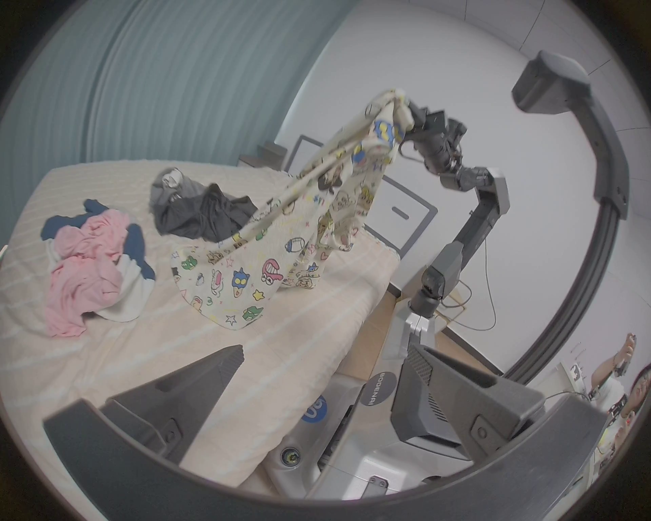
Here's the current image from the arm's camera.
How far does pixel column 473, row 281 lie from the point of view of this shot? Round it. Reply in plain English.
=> In camera coordinates, pixel column 473, row 281 has a depth of 1.3 m.
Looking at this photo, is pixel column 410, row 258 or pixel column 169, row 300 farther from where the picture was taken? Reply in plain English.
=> Of pixel column 410, row 258 and pixel column 169, row 300, the more remote from the camera is pixel column 410, row 258.
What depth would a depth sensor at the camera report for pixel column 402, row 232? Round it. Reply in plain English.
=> Pixel column 402, row 232 sits 1.3 m from the camera.
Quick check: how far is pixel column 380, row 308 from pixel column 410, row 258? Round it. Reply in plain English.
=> Straight-line distance, pixel column 380, row 308 to pixel column 410, row 258: 0.5 m.
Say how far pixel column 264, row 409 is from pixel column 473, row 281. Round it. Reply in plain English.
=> Measured in 3D, the distance from pixel column 264, row 409 to pixel column 473, row 281 is 1.8 m.
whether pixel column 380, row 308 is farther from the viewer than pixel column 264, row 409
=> yes
